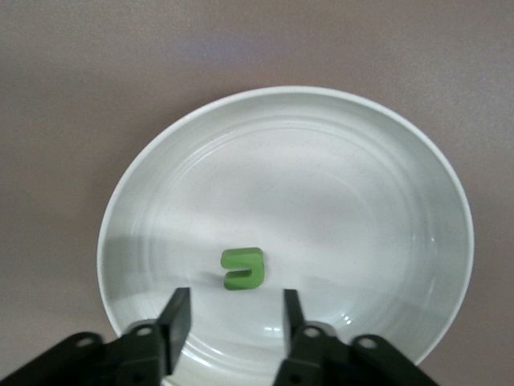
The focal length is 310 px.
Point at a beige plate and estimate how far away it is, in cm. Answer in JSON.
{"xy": [385, 160], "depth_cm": 16.1}
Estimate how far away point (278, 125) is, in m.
0.155
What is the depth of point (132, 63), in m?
0.152
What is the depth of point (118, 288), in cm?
16.8
